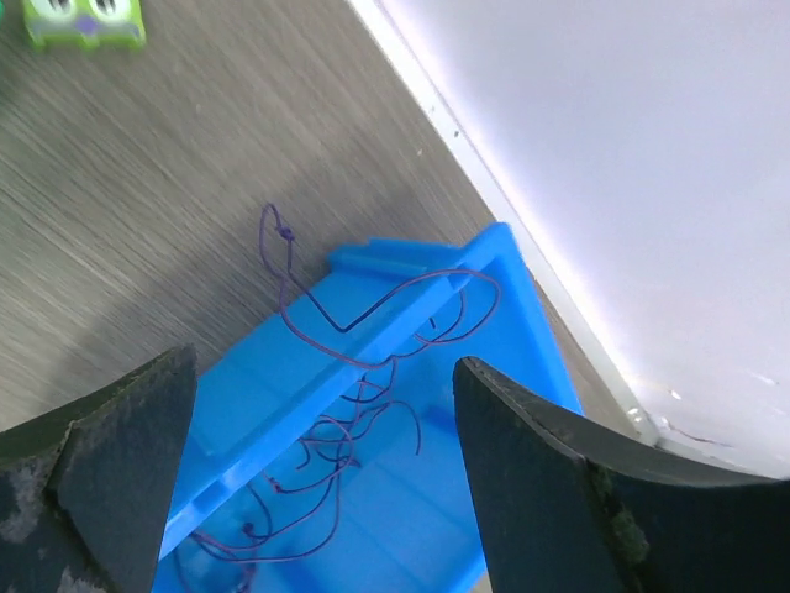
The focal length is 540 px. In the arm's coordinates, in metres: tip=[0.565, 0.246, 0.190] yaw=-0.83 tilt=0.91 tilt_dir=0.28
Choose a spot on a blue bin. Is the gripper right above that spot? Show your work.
Blue bin: at (404, 546)
Spot straight below the gripper: (178, 302)
Gap right in the image ≈ 0.106 m
Gap up in the image ≈ -0.135 m
Image right, in the arm's axes = (cos(yaw), sin(yaw)) = (cos(-0.83), sin(-0.83)) = (0.675, -0.738)
Image up, in the arm's axes = (-sin(yaw), cos(yaw)) = (0.738, 0.675)
Move = gap right · image right + gap up · image up = 0.106 · (0.675, -0.738) + (-0.135) · (0.738, 0.675) = (-0.028, -0.169) m
Goal = tip + move = (0.565, 0.246) + (-0.028, -0.169) = (0.537, 0.077) m
Distance to move = √((-0.028)² + (-0.169)²) = 0.171 m
Lined up (within 0.02 m)? 0.171 ≥ 0.02, so no
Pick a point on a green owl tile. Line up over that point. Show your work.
Green owl tile: at (58, 27)
Spot straight below the gripper: (178, 302)
Gap right in the image ≈ -0.055 m
Gap up in the image ≈ 0.124 m
Image right, in the arm's axes = (cos(yaw), sin(yaw)) = (cos(-0.83), sin(-0.83)) = (0.675, -0.738)
Image up, in the arm's axes = (-sin(yaw), cos(yaw)) = (0.738, 0.675)
Move = gap right · image right + gap up · image up = -0.055 · (0.675, -0.738) + 0.124 · (0.738, 0.675) = (0.054, 0.124) m
Goal = tip + move = (0.565, 0.246) + (0.054, 0.124) = (0.619, 0.370) m
Distance to move = √(0.054² + 0.124²) = 0.135 m
Already lined up (within 0.02 m)? 0.135 ≥ 0.02, so no
